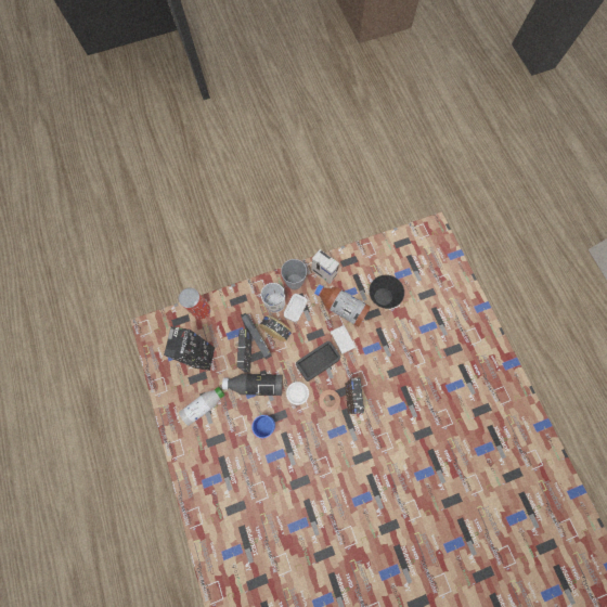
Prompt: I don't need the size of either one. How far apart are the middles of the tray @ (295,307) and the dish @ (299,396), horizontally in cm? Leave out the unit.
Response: 23.6

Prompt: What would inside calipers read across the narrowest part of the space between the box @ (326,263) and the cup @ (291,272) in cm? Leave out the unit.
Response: 2.6

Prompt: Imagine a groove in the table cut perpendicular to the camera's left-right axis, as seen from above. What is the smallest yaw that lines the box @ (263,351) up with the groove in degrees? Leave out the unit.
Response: 30

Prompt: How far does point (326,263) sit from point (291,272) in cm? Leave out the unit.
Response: 12.5

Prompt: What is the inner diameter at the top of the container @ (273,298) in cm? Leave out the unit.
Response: 6.0

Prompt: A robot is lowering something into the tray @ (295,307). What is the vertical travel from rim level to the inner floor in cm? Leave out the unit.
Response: 0.8

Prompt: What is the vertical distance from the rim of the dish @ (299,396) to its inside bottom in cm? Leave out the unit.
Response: 0.7

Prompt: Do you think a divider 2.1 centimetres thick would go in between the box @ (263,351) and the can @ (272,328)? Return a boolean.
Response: false

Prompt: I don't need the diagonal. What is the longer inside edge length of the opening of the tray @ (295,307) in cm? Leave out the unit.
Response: 6.2

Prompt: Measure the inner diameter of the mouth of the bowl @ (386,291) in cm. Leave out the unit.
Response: 9.6

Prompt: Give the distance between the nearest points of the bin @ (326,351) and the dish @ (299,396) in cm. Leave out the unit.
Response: 1.1

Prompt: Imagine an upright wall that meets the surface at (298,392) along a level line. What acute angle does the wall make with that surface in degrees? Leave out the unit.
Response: 89

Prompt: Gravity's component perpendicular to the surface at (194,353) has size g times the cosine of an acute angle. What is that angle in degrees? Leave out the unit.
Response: 90

